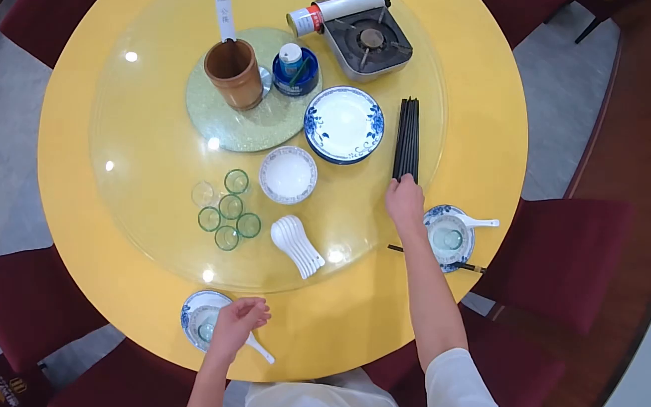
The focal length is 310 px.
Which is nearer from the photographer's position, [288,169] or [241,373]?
[288,169]

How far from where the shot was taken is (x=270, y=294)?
667 millimetres

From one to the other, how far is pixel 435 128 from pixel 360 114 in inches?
8.65

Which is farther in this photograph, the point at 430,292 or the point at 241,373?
the point at 241,373

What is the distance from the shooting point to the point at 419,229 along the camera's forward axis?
51.5cm

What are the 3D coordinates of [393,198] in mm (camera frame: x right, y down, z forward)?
(125, -9, 558)

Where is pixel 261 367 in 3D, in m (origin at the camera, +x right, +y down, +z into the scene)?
(-0.157, 0.398, 0.664)

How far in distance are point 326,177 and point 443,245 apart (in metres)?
0.309

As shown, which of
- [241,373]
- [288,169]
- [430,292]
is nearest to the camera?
[430,292]

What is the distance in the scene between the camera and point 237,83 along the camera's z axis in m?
0.553

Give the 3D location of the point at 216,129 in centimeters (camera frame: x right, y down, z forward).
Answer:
(-25.6, -17.4, 67.8)

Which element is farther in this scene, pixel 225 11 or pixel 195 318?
pixel 195 318

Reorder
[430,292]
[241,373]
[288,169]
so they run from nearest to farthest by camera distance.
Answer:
[430,292]
[288,169]
[241,373]

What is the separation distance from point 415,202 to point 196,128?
0.523 metres

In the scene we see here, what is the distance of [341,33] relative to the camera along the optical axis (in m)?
0.615

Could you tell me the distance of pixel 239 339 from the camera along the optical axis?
0.461m

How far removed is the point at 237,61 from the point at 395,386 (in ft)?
3.783

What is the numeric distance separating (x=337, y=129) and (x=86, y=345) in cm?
190.4

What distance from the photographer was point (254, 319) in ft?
1.621

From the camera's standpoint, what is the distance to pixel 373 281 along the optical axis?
683mm

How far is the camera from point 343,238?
0.684 meters

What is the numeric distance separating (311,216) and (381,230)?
0.535ft

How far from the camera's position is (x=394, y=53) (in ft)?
2.058
